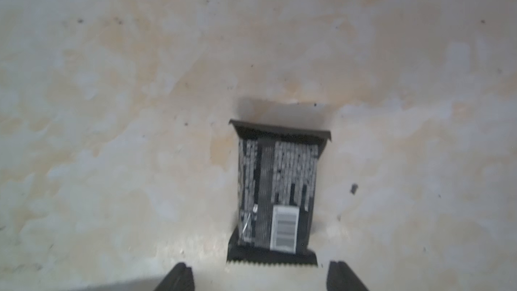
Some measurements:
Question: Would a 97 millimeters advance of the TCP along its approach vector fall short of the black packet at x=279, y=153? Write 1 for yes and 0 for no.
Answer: 0

